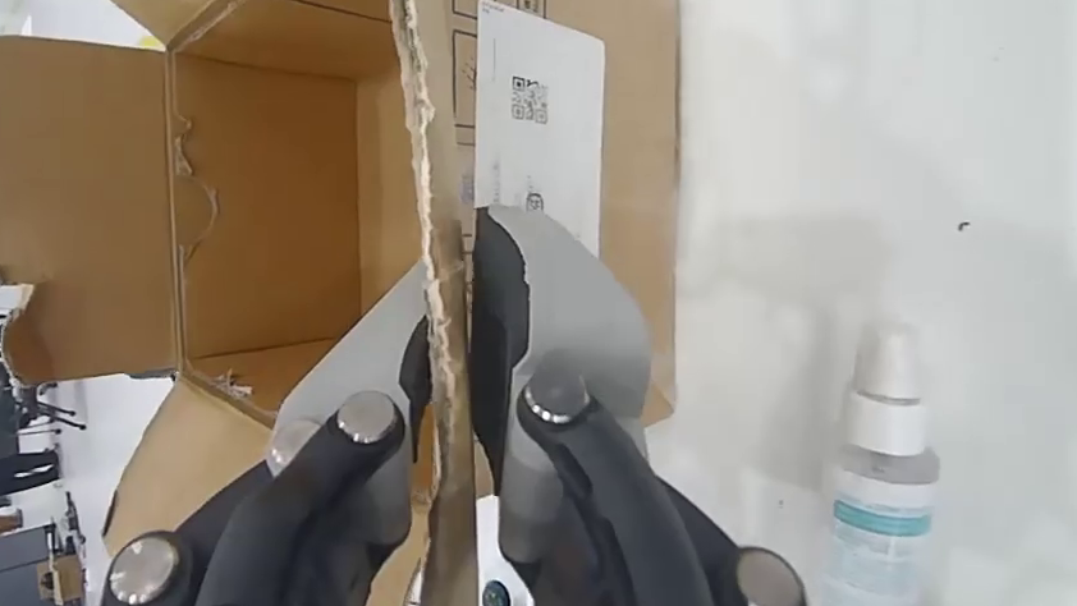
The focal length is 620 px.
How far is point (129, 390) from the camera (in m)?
3.45
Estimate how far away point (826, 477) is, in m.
0.27
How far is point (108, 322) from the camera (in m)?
0.43
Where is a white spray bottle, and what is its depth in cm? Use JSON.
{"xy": [880, 504], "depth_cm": 22.1}
